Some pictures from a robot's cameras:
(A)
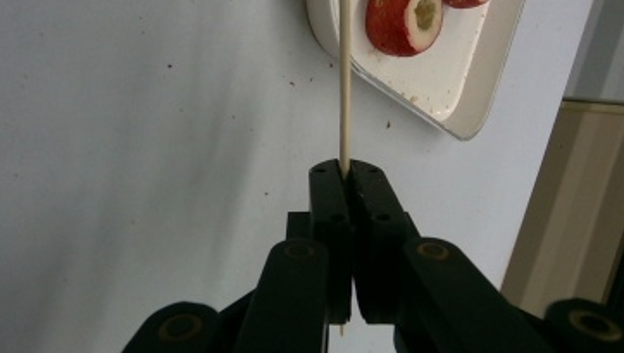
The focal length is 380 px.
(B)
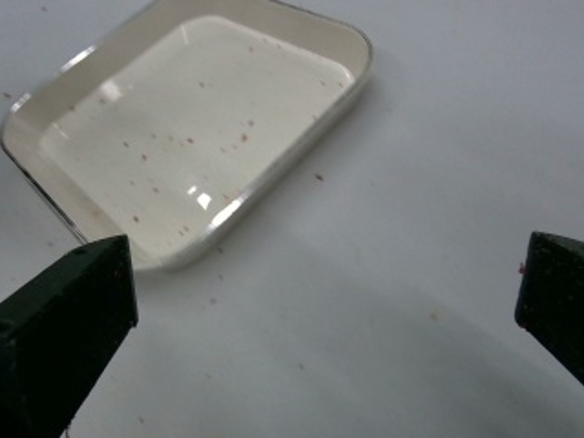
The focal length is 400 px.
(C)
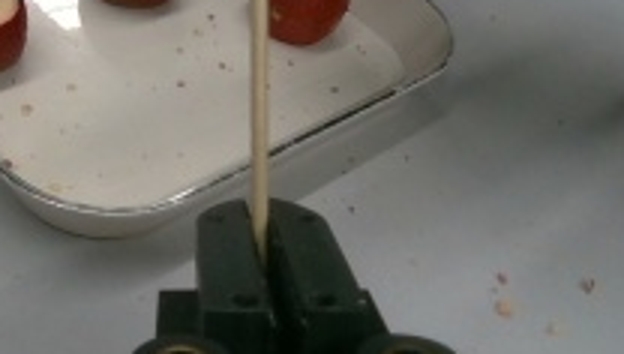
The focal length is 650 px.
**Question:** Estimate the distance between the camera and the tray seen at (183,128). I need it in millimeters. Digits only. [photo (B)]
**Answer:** 194

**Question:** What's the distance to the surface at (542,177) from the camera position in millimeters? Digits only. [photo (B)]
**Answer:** 148

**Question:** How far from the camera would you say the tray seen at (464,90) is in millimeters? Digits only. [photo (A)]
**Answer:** 221

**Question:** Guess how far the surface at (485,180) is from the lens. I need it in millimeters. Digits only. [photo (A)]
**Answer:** 291

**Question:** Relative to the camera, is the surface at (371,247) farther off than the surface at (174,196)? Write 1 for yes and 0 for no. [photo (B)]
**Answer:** 0

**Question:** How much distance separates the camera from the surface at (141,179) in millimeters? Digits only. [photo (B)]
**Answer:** 182

